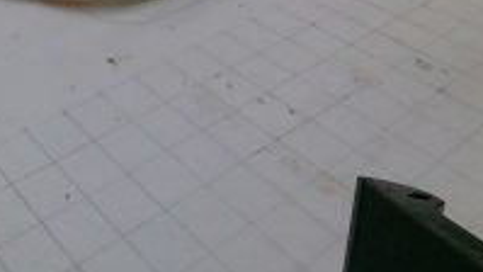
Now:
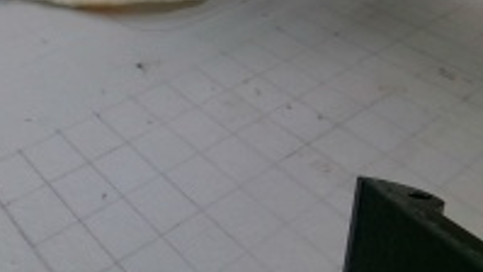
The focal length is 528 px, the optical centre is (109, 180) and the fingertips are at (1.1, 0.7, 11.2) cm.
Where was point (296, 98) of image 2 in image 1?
[268, 92]
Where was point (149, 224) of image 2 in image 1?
[111, 225]
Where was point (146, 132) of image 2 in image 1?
[114, 129]
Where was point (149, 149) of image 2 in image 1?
[115, 147]
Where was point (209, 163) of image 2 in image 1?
[176, 161]
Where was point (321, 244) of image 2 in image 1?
[285, 243]
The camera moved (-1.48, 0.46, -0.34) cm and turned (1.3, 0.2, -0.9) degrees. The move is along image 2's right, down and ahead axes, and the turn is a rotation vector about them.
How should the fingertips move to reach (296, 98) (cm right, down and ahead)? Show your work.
In image 1: (268, 92)
Lens distortion: small
With the camera's turn undone = (268, 92) rotated by (-1.3, -0.2, 0.9) degrees = (267, 107)
Shift in x = 267 − 296 = -29 px
Pixels from centre = 267 − 109 = 158 px
Depth = (focal length × move right − pixels from centre × move ahead) / shift = (528 × (-1.48) − 158 × (-0.34)) / (-29) = (-781.44 − (-53.72)) / (-29) = -727.72 / (-29) = 25.1 cm
Right of the camera = (x − centre x) × depth / focal length = (296 − 109) × 25.1 / 528 = 8.9 cm
Down from the camera = (y − centre y) × depth / focal length = (98 − 180) × 25.1 / 528 = -3.9 cm
From the fingertips = (right, down, depth) − fingertips = (8.9, -3.9, 25.1) − (1.1, 0.7, 11.2) = (7.8, -4.6, 13.9) cm
Between the fingers? no
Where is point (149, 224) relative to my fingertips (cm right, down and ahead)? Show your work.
In image 1: (111, 225)
Lens distortion: small
With the camera's turn undone = (111, 225) rotated by (-1.3, -0.2, 0.9) degrees = (108, 237)
Shift in x = 108 − 149 = -41 px
Pixels from centre = 108 − 109 = -1 px
Depth = (focal length × move right − pixels from centre × move ahead) / shift = (528 × (-1.48) − (-1) × (-0.34)) / (-41) = (-781.44 − 0.34) / (-41) = -781.78 / (-41) = 19.1 cm
Right of the camera = (x − centre x) × depth / focal length = (149 − 109) × 19.1 / 528 = 1.4 cm
Down from the camera = (y − centre y) × depth / focal length = (224 − 180) × 19.1 / 528 = 1.6 cm
From the fingertips = (right, down, depth) − fingertips = (1.4, 1.6, 19.1) − (1.1, 0.7, 11.2) = (0.3, 0.9, 7.9) cm
Between the fingers? no
